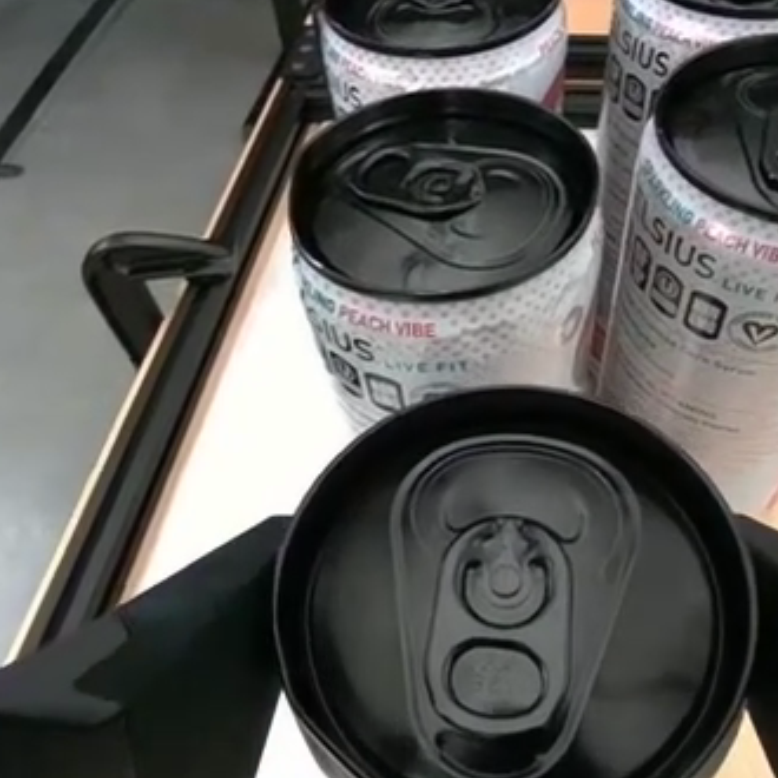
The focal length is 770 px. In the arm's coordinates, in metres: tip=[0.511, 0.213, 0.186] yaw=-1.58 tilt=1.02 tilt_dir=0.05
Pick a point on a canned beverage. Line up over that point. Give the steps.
Canned beverage: at (512, 600)
Spot straight below the gripper: (494, 546)
Offset right in the image ≈ 0.001 m
Offset up in the image ≈ -0.017 m
Image right, in the arm's axes = (cos(yaw), sin(yaw)) = (cos(-1.58), sin(-1.58)) = (-0.009, -1.000)
Image up, in the arm's axes = (-sin(yaw), cos(yaw)) = (1.000, -0.009)
Move = offset right × image right + offset up × image up = 0.001 × (-0.009, -1.000) + (-0.017) × (1.000, -0.009) = (-0.017, -0.001) m
Goal = tip + move = (0.511, 0.213) + (-0.017, -0.001) = (0.494, 0.212) m
Length of the move = √((-0.017)² + (-0.001)²) = 0.017 m
Lined up to begin with (within 0.02 m)? 0.017 < 0.02, so yes
